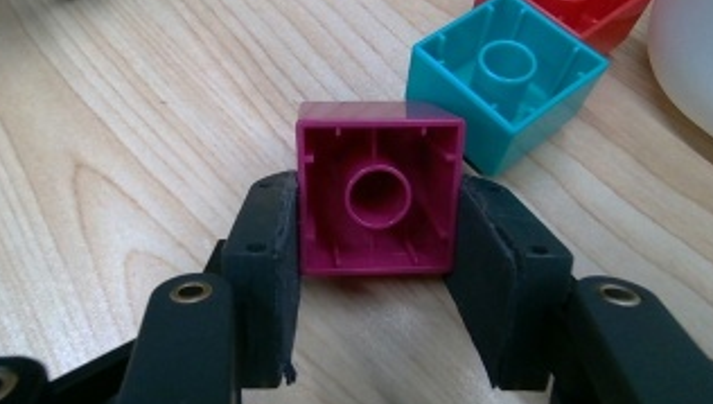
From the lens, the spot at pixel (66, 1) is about 15 centimetres away.
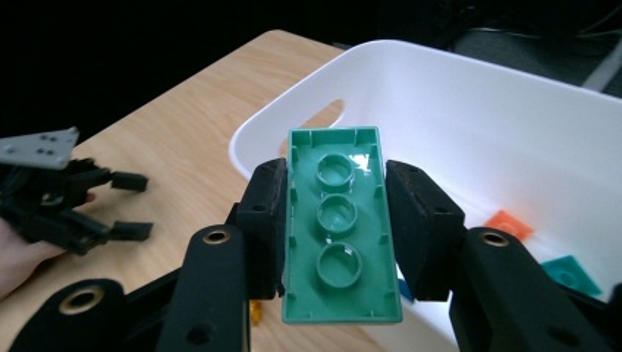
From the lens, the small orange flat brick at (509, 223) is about 28 centimetres away.
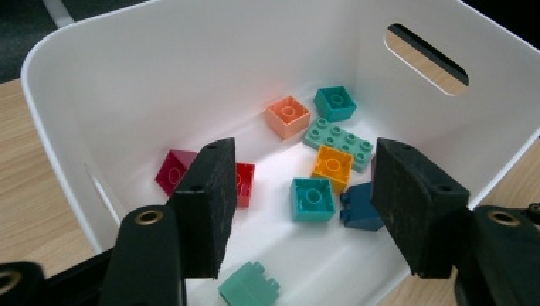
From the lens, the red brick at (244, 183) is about 25 centimetres away.
